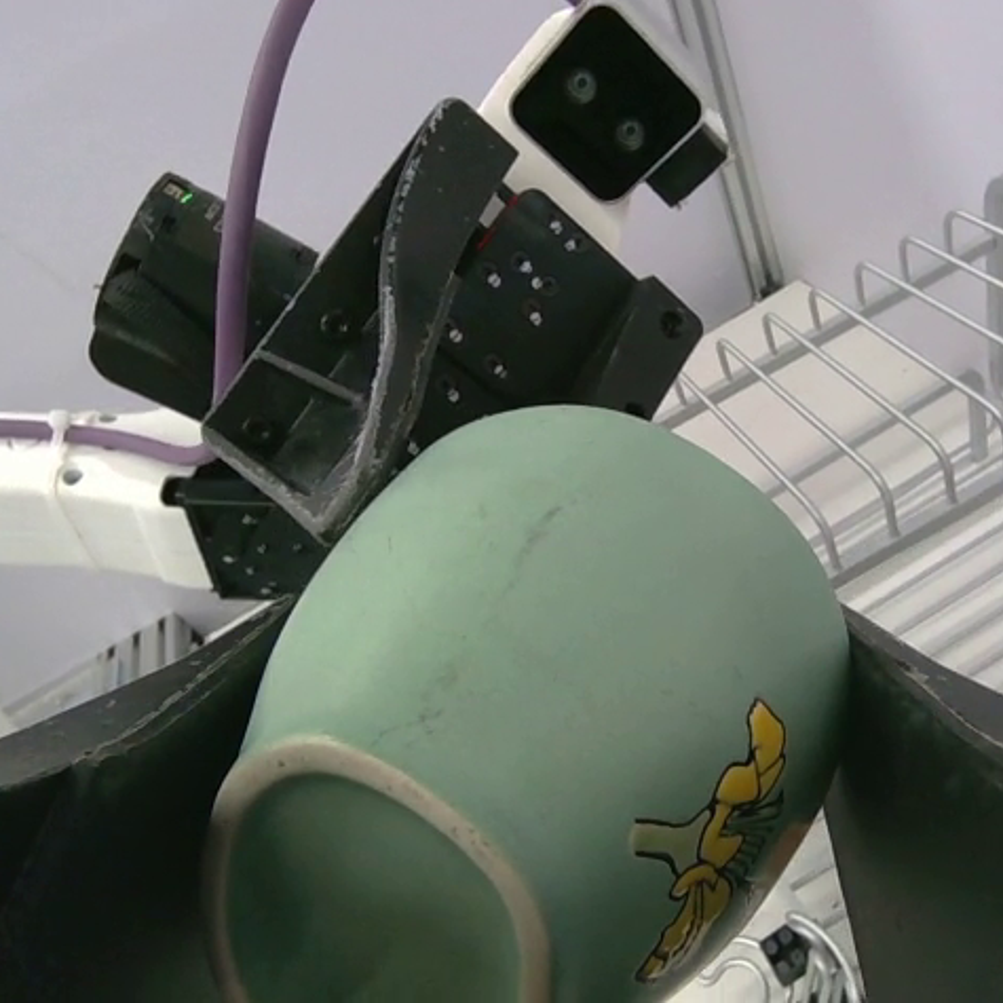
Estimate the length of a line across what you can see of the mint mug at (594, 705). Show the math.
True span ≈ 7.3 cm
Edge pixels: (256, 705), (843, 705)
Span in pixels = 843 - 256 = 587 px
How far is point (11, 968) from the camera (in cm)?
6.7
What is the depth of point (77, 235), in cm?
64.8
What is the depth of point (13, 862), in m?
0.065
